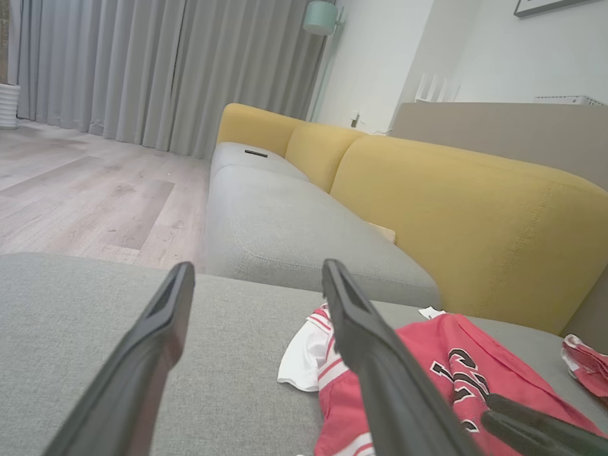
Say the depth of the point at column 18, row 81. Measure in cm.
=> Around 290.1 cm.
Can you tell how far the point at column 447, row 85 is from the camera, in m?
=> Somewhere near 1.989 m.
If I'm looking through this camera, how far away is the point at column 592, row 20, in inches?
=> 50.7 in, roughly.
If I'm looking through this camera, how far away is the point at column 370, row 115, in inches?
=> It's about 90.3 in away.
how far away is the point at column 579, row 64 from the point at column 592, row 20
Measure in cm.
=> Straight line: 15.9 cm.
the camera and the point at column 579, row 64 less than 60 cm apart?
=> no
